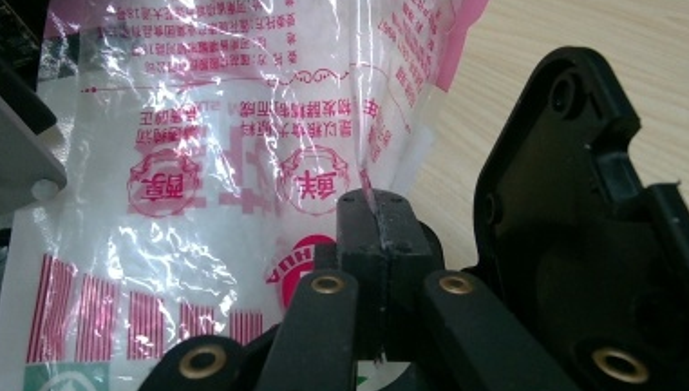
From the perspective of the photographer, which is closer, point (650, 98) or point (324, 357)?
point (324, 357)

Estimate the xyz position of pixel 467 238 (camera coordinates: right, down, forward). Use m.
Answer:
(0.073, 0.025, 0.234)

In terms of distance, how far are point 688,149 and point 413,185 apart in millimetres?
159

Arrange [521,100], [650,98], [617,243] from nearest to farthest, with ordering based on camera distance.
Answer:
[617,243]
[521,100]
[650,98]

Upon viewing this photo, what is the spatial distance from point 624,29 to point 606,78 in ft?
0.94

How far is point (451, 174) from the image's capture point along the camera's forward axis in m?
0.26

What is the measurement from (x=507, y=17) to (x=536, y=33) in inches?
1.23

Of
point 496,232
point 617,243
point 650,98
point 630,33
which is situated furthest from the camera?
point 630,33

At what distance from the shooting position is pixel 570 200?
0.09 m

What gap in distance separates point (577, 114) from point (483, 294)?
0.135 ft

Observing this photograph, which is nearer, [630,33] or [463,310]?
[463,310]

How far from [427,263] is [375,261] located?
0.036 ft

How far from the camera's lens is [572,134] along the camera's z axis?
0.08 m

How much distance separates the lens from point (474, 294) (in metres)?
0.07

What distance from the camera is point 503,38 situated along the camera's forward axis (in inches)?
12.41

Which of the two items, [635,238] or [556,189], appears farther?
[556,189]

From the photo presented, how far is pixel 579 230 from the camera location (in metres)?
0.08

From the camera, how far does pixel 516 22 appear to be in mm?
322

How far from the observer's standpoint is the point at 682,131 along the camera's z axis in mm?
239

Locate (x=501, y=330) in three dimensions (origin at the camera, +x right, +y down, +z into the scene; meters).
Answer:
(0.024, 0.021, 0.061)

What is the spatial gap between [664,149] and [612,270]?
232 mm

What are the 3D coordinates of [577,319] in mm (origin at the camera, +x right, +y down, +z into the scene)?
(41, 22, 69)

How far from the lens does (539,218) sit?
3.93 inches
